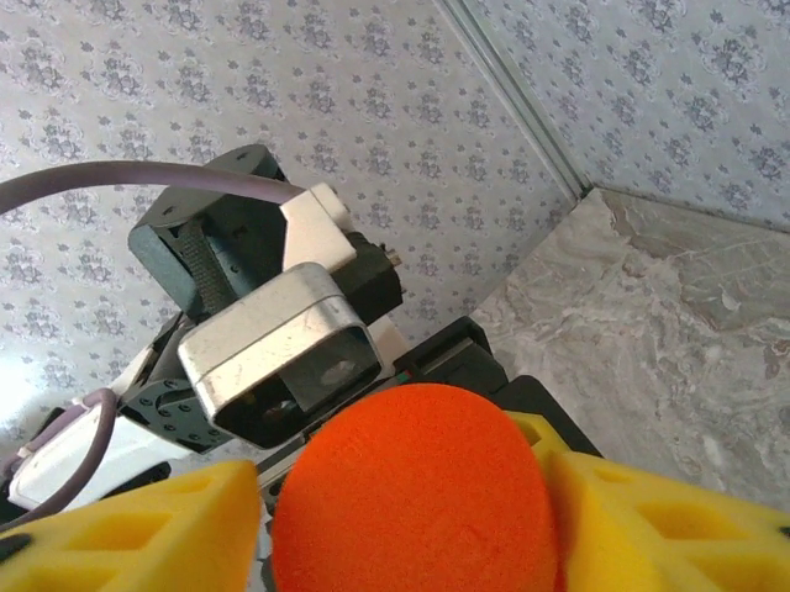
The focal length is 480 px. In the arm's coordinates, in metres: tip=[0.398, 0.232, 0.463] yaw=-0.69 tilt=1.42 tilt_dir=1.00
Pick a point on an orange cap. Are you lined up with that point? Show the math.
Orange cap: pixel (415, 493)
Where the gripper would land if lowered vertically: (402, 478)
Error right in the picture ≈ 0.006 m
Error up in the picture ≈ -0.008 m
Picture right, in the arm's axes = (cos(yaw), sin(yaw)) = (cos(-0.69), sin(-0.69)) = (0.771, -0.637)
Picture up, in the arm's axes = (-sin(yaw), cos(yaw)) = (0.637, 0.771)
Move = error right · picture right + error up · picture up = 0.006 · (0.771, -0.637) + (-0.008) · (0.637, 0.771) = (0.000, -0.010) m
Target = tip + move = (0.398, 0.232) + (0.000, -0.010) = (0.398, 0.222) m
Length of the move = √(0.000² + (-0.010)²) = 0.010 m
Lined up (within 0.02 m)? 0.010 < 0.02, so yes
